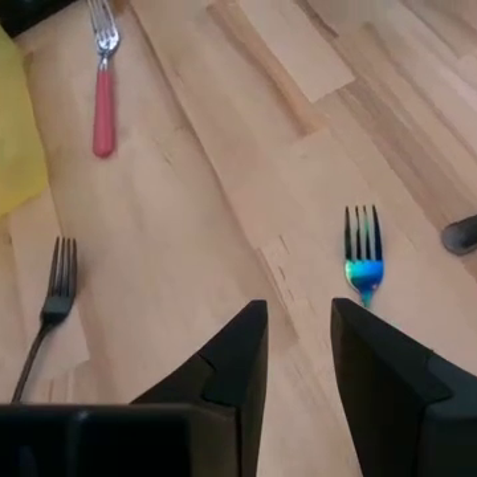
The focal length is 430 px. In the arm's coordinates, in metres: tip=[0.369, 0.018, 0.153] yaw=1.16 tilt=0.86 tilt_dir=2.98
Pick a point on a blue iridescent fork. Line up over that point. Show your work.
Blue iridescent fork: pixel (365, 263)
Where the gripper would land: (359, 395)
Error right in the picture ≈ 0.011 m
Error up in the picture ≈ 0.079 m
Picture right, in the arm's axes = (cos(yaw), sin(yaw)) = (cos(1.16), sin(1.16)) = (0.399, 0.917)
Picture up, in the arm's axes = (-sin(yaw), cos(yaw)) = (-0.917, 0.399)
Move = error right · picture right + error up · picture up = 0.011 · (0.399, 0.917) + 0.079 · (-0.917, 0.399) = (-0.068, 0.042) m
New position = tip + move = (0.369, 0.018) + (-0.068, 0.042) = (0.301, 0.060) m
Length of the move = √((-0.068)² + 0.042²) = 0.080 m
Lined up before the move (within 0.02 m)? 0.080 ≥ 0.02, so no
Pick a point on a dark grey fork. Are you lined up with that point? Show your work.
Dark grey fork: pixel (61, 292)
Where the gripper would land: (359, 395)
Error right in the picture ≈ -0.215 m
Error up in the picture ≈ 0.079 m
Picture right, in the arm's axes = (cos(yaw), sin(yaw)) = (cos(1.16), sin(1.16)) = (0.399, 0.917)
Picture up, in the arm's axes = (-sin(yaw), cos(yaw)) = (-0.917, 0.399)
Move = error right · picture right + error up · picture up = -0.215 · (0.399, 0.917) + 0.079 · (-0.917, 0.399) = (-0.158, -0.166) m
New position = tip + move = (0.369, 0.018) + (-0.158, -0.166) = (0.211, -0.148) m
Length of the move = √((-0.158)² + (-0.166)²) = 0.229 m
Lined up (within 0.02 m)? 0.229 ≥ 0.02, so no
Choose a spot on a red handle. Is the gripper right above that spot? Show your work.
Red handle: pixel (105, 121)
Where the gripper would land: (359, 395)
Error right in the picture ≈ -0.204 m
Error up in the picture ≈ 0.240 m
Picture right, in the arm's axes = (cos(yaw), sin(yaw)) = (cos(1.16), sin(1.16)) = (0.399, 0.917)
Picture up, in the arm's axes = (-sin(yaw), cos(yaw)) = (-0.917, 0.399)
Move = error right · picture right + error up · picture up = -0.204 · (0.399, 0.917) + 0.240 · (-0.917, 0.399) = (-0.301, -0.091) m
New position = tip + move = (0.369, 0.018) + (-0.301, -0.091) = (0.068, -0.073) m
Length of the move = √((-0.301)² + (-0.091)²) = 0.314 m
Lined up (within 0.02 m)? 0.314 ≥ 0.02, so no
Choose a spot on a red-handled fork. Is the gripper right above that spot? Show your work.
Red-handled fork: pixel (105, 31)
Where the gripper would land: (359, 395)
Error right in the picture ≈ -0.225 m
Error up in the picture ≈ 0.363 m
Picture right, in the arm's axes = (cos(yaw), sin(yaw)) = (cos(1.16), sin(1.16)) = (0.399, 0.917)
Picture up, in the arm's axes = (-sin(yaw), cos(yaw)) = (-0.917, 0.399)
Move = error right · picture right + error up · picture up = -0.225 · (0.399, 0.917) + 0.363 · (-0.917, 0.399) = (-0.423, -0.061) m
New position = tip + move = (0.369, 0.018) + (-0.423, -0.061) = (-0.054, -0.043) m
Length of the move = √((-0.423)² + (-0.061)²) = 0.427 m
Lined up (within 0.02 m)? 0.427 ≥ 0.02, so no
